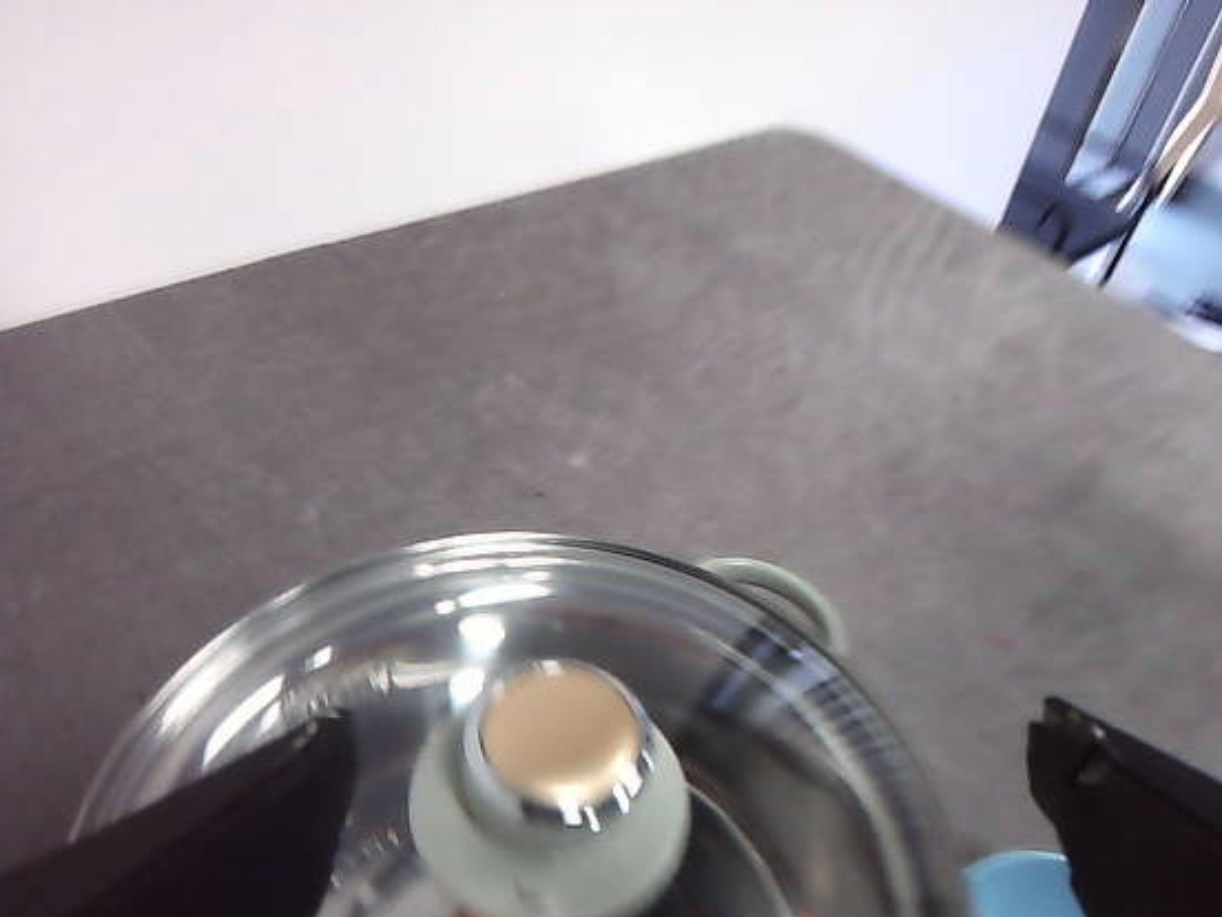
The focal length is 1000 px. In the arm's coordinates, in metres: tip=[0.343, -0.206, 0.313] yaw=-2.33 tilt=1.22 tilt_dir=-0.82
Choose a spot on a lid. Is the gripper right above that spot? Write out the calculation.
Lid: pixel (640, 643)
Where the gripper would land: below the image
Gap right in the image ≈ 0.004 m
Gap up in the image ≈ 0.177 m
Image right, in the arm's axes = (cos(yaw), sin(yaw)) = (cos(-2.33), sin(-2.33)) = (-0.688, -0.725)
Image up, in the arm's axes = (-sin(yaw), cos(yaw)) = (0.725, -0.688)
Move = gap right * image right + gap up * image up = 0.004 * (-0.688, -0.725) + 0.177 * (0.725, -0.688) = (0.126, -0.125) m
Target = tip + move = (0.343, -0.206) + (0.126, -0.125) = (0.469, -0.331) m
Length of the move = sqrt(0.126^2 + (-0.125)^2) = 0.177 m
Lined up (within 0.02 m)? 0.177 >= 0.02, so no
